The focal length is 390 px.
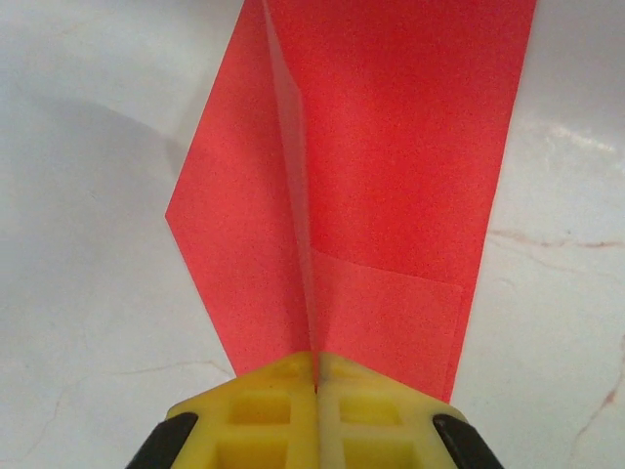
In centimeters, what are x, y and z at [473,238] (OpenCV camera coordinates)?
(4.3, 0.1, 10.0)

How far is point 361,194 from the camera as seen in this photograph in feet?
0.37

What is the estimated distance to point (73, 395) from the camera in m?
0.13

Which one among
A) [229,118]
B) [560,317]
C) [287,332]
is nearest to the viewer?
[560,317]

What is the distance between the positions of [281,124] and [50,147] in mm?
108

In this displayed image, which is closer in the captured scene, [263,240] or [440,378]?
[440,378]

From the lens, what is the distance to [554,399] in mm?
89

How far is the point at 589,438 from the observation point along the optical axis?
0.279 ft

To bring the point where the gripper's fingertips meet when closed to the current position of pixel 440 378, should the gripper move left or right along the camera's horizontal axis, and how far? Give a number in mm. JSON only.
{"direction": "right", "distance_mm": 32}

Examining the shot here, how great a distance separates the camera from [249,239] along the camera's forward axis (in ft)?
0.40

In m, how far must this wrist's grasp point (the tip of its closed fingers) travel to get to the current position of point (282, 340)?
0.02

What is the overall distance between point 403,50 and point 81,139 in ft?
0.43

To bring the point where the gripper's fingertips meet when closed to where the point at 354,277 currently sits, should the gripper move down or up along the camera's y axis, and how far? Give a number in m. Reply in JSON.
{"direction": "up", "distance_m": 0.021}

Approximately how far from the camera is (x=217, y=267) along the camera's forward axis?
0.12m

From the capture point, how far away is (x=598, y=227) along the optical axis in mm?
93

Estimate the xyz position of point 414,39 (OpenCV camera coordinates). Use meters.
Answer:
(0.032, -0.059, 0.116)

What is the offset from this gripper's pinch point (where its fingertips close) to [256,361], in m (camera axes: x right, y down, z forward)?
(-0.017, 0.004, 0.019)

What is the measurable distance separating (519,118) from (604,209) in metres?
0.03

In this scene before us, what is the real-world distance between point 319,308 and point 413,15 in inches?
3.70

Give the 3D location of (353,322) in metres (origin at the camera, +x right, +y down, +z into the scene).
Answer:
(0.012, 0.024, 0.106)

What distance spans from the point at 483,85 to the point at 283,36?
68 millimetres

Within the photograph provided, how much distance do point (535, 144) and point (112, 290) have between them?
14.2 centimetres

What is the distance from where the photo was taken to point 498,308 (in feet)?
0.32

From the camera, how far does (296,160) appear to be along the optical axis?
0.400 ft

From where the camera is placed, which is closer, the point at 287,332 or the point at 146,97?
the point at 287,332

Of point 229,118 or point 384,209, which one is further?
point 229,118

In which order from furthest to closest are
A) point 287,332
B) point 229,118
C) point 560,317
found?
1. point 229,118
2. point 287,332
3. point 560,317
